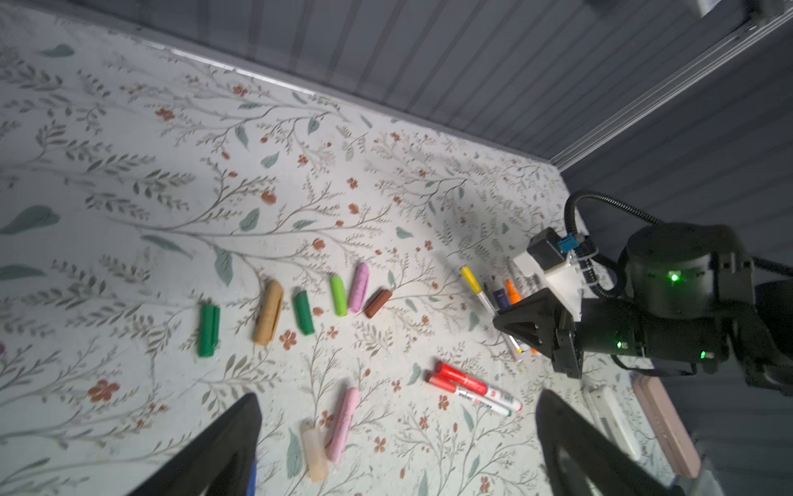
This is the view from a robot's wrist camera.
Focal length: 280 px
* **the pale cap located at column 315, row 455 along-axis offset from the gripper tips:** 8.0 cm
* **the pink cap located at column 343, row 425 sideways correction:** 4.7 cm left
* **the pink cap located at column 343, row 425 ahead of fingertips along the gripper's axis:** 10.0 cm
* **Wrist camera up/down from the gripper's centerline toward the pink cap located at column 343, row 425:** down
* **vertical aim offset for the pale cap located at column 315, row 455, gripper frame:** 17.0 cm down
* **end effector lateral offset to the pale cap located at column 315, row 455:** 6.9 cm left
